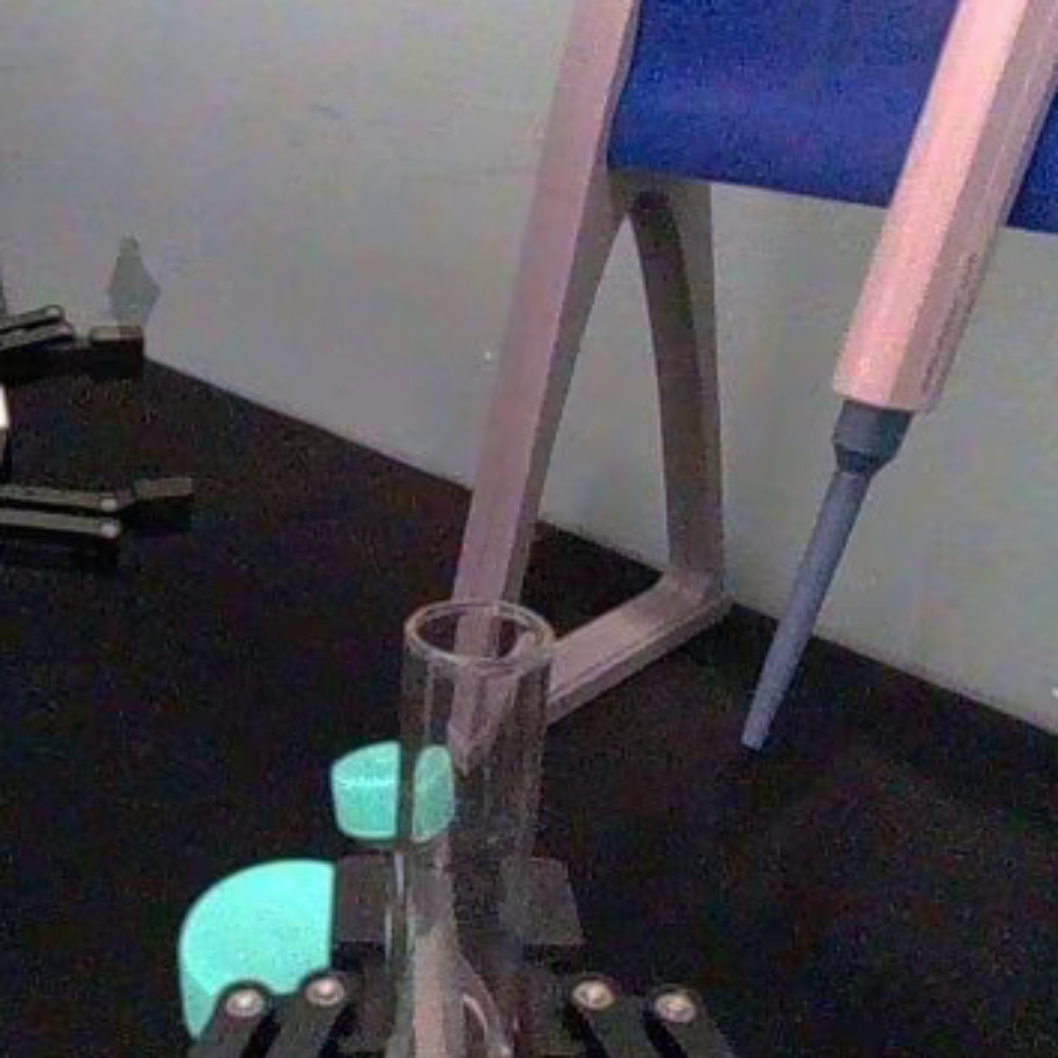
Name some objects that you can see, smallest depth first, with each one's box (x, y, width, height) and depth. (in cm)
1. turquoise round lid: [179, 861, 156, 176], 18.8 cm
2. turquoise round lid: [332, 741, 122, 102], 21.4 cm

